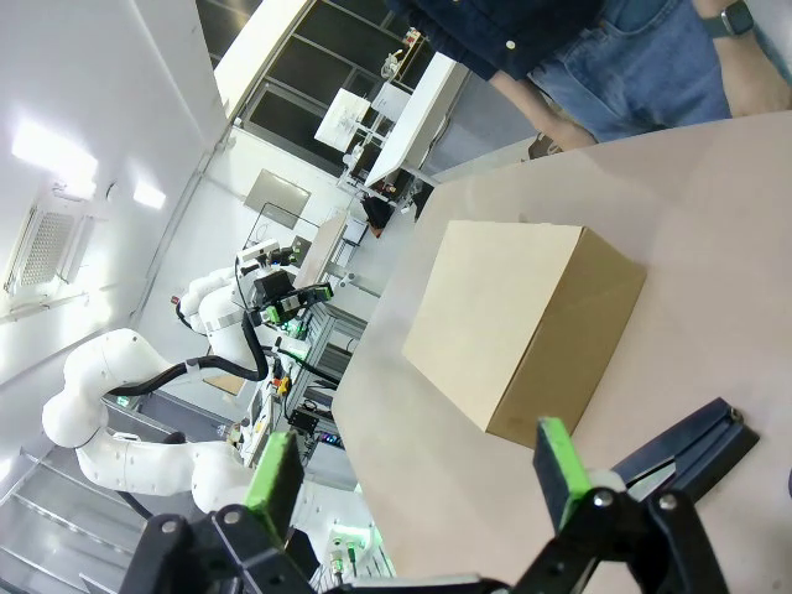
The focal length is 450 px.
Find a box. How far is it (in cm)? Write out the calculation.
Location: (526, 308)
Opposite edges: (477, 425), (557, 225)
Apparent span = sqrt((557 - 477)^2 + (425 - 225)^2) = 215 px
Actual span: about 18.7 cm
Distance from the camera = focal length * actual span / apparent span = 450 * 18.7 / 215 = 39.1 cm
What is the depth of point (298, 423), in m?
2.250
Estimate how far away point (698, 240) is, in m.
0.311
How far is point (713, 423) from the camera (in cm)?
21.6
